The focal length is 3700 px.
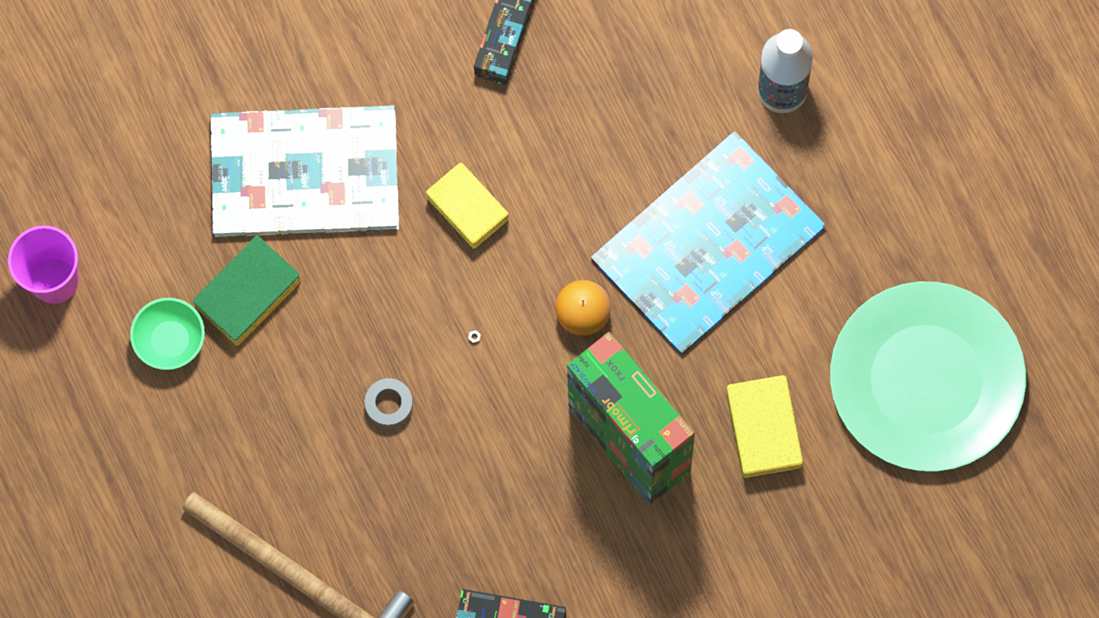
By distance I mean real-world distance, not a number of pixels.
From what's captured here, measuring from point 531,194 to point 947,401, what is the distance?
22.36 inches

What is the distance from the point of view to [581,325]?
4.46 metres

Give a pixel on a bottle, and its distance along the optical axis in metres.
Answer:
[785,71], 4.445 metres

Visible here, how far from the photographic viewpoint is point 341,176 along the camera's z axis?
4.55 meters

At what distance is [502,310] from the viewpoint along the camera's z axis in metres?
4.52

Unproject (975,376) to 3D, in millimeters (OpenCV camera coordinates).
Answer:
(516, 82, 4487)

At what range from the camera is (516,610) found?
14.292 feet

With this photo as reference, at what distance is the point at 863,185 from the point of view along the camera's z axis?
4.55m

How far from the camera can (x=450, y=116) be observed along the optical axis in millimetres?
4585

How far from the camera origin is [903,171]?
14.956ft

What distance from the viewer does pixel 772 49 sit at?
14.577 feet

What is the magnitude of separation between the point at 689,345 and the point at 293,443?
1.621ft

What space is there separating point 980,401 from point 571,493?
507 millimetres

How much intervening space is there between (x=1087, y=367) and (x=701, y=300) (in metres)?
0.47

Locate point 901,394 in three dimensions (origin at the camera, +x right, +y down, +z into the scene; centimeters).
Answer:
(42.6, 10.4, 448.2)
